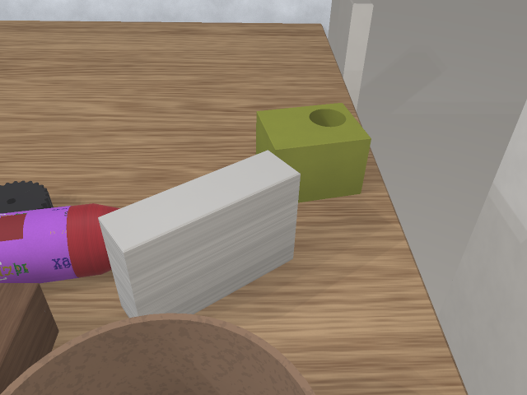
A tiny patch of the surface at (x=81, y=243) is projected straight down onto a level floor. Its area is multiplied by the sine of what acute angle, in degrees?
37
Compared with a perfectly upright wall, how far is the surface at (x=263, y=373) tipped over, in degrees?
1
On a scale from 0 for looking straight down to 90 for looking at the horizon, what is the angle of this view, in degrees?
51
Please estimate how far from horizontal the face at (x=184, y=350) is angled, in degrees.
89
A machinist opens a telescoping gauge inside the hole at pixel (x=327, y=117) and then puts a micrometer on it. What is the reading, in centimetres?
2.7
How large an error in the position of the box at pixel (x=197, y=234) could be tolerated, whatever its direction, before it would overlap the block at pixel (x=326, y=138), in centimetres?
3.0
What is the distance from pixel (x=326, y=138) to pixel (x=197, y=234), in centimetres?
13.1
